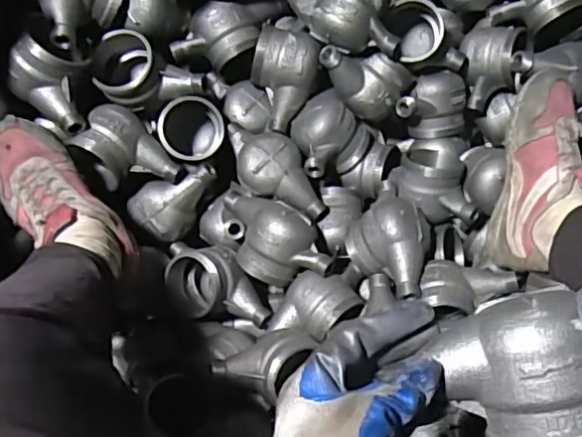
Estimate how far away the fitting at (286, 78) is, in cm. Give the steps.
Opposite edges: (282, 28), (282, 132)
Real span ≈ 13.4 cm
Apparent span = 132 − 28 = 104 px
Focal length ≈ 590 px
Distance from the camera = focal length × real span / apparent span = 590 × 13.4 / 104 = 76.0 cm
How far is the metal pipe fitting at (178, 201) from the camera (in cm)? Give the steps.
Opposite edges: (144, 230), (209, 165)
Real span ≈ 11.7 cm
Apparent span = √((209 − 144)² + (230 − 165)²) = 92 px
Distance from the camera = focal length × real span / apparent span = 590 × 11.7 / 92 = 75.0 cm
